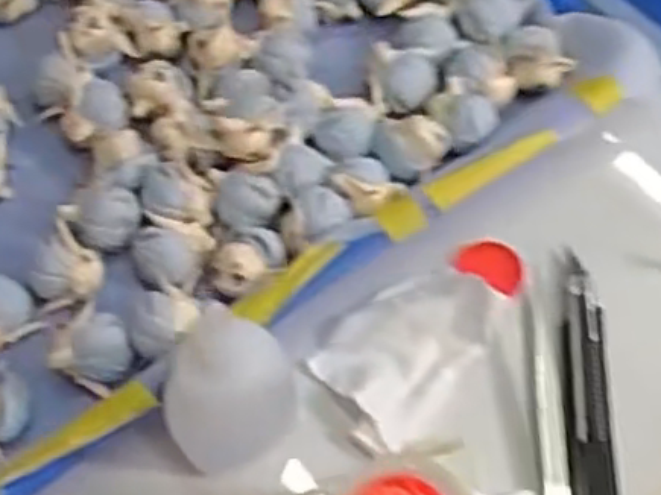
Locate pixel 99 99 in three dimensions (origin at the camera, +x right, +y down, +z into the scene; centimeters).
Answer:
(-9.3, -6.0, 37.8)

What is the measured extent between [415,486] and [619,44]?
0.701 ft

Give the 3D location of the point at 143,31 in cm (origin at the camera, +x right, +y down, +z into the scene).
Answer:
(-7.9, -9.1, 39.6)

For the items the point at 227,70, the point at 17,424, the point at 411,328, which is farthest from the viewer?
the point at 227,70

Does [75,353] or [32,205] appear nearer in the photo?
[75,353]

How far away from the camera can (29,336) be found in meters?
0.34

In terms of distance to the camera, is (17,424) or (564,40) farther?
(564,40)

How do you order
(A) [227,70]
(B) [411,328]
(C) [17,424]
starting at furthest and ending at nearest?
(A) [227,70], (B) [411,328], (C) [17,424]

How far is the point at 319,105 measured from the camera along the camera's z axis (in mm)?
378

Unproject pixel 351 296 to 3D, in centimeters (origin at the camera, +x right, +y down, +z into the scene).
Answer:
(0.8, 1.9, 36.4)

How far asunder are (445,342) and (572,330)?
0.05 m

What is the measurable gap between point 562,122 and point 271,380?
15.9 centimetres

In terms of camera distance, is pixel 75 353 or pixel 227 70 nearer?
pixel 75 353

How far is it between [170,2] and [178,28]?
15 mm

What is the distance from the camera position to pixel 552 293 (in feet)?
1.18

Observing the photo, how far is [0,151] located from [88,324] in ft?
0.30

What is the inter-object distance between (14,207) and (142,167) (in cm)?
5.6

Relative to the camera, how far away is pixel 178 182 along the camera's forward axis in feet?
1.16

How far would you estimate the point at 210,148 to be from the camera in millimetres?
364

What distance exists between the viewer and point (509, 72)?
1.292 ft

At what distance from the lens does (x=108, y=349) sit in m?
0.33

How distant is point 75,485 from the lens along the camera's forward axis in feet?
1.06

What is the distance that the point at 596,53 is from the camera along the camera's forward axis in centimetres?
39.1
